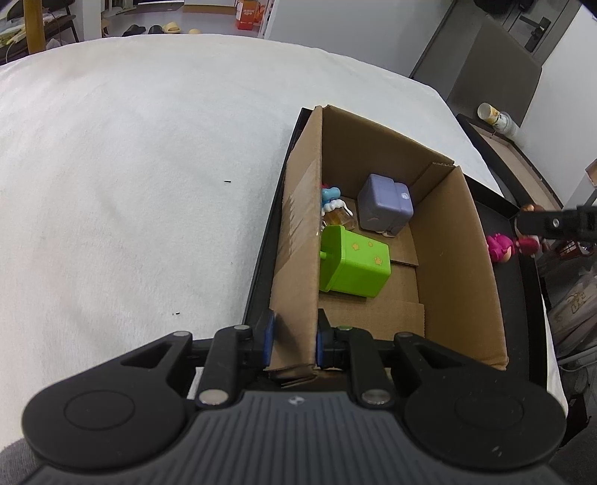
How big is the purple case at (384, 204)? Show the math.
True span ≈ 5.6 cm
Opposite edges: (377, 232), (392, 179)
Span in pixels = √((392 − 377)² + (232 − 179)²) = 55 px
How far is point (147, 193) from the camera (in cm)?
24.8
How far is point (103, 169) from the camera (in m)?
0.25
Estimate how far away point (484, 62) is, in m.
0.59
